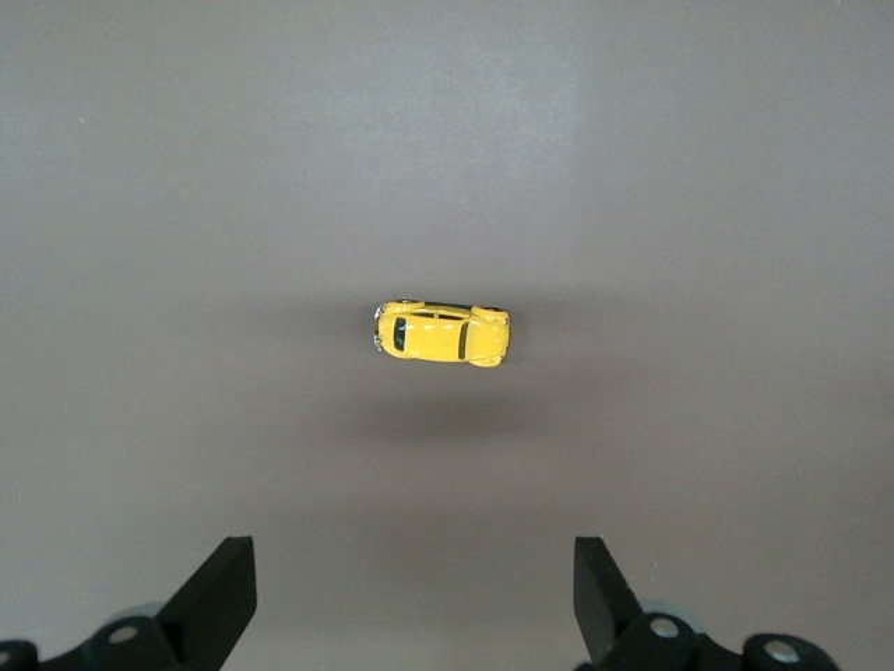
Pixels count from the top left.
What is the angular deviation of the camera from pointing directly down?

13 deg

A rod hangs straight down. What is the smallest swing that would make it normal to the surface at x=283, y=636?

0 deg

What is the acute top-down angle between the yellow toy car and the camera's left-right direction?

6 deg

